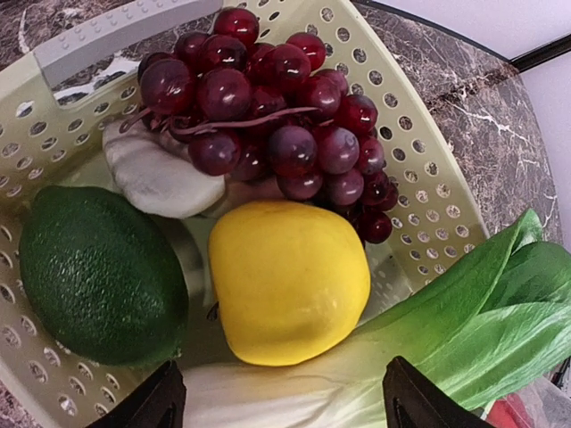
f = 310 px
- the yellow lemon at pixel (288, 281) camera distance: 0.107 m
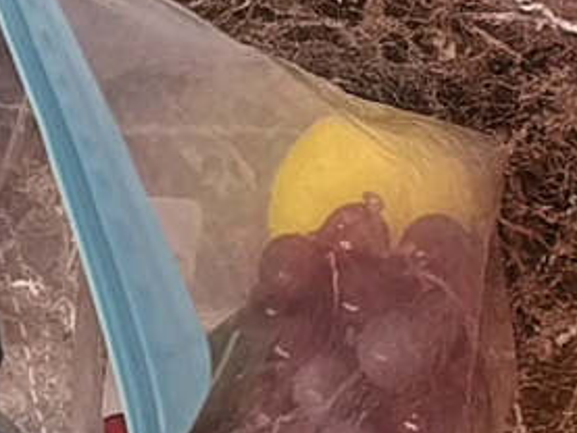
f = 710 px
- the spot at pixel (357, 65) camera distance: 0.372 m
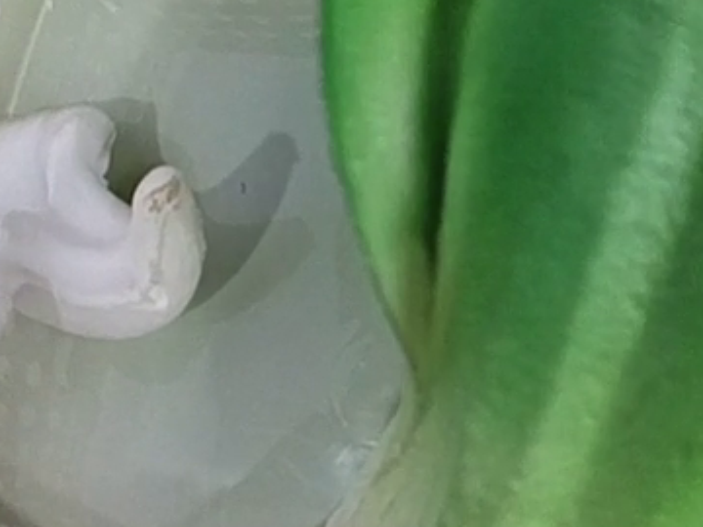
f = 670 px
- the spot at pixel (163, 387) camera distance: 0.156 m
